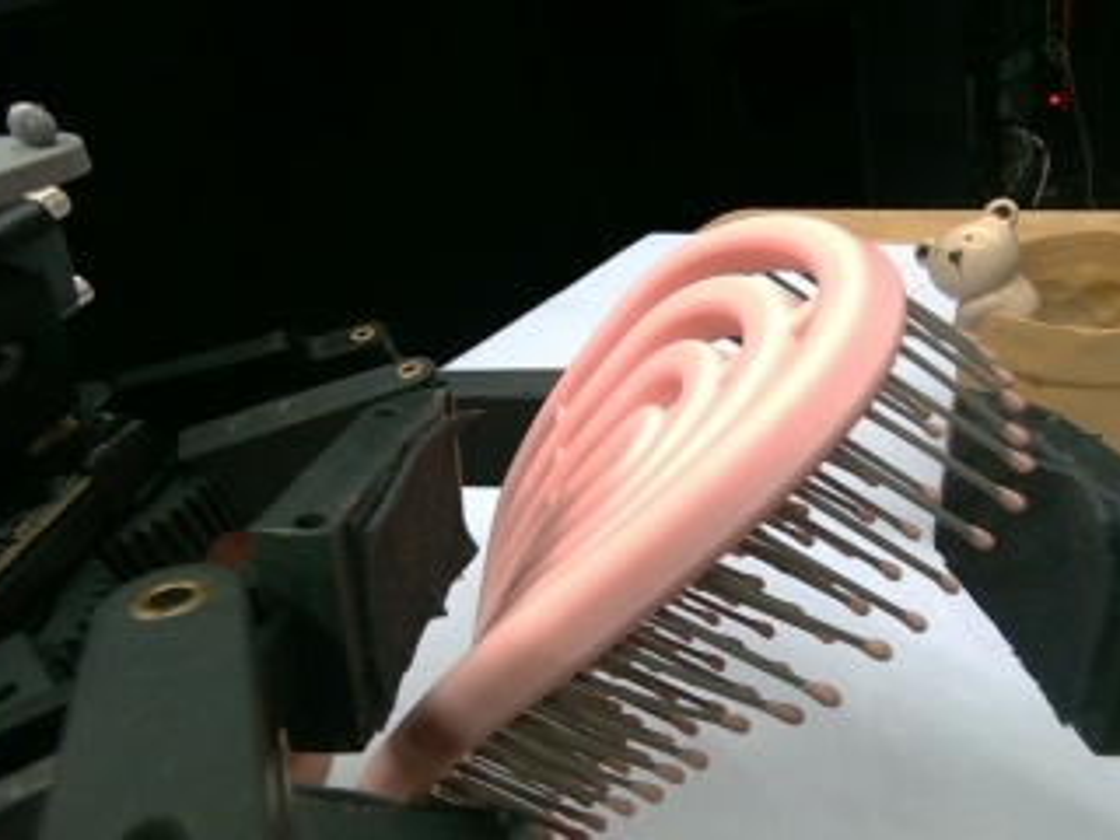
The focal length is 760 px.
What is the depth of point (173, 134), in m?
1.010
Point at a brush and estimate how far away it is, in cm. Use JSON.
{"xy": [768, 341], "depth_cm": 8.3}
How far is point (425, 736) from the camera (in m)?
0.073
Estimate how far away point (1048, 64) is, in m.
1.737
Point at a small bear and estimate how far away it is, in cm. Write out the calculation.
Position in the image: (971, 257)
Edge pixels: (964, 226), (986, 314)
Apparent span = sqrt((986 - 964)**2 + (314 - 226)**2) = 91 px
Physical span ~ 2.8 cm
Distance from the camera = focal length * physical span / apparent span = 760 * 2.8 / 91 = 23.4 cm
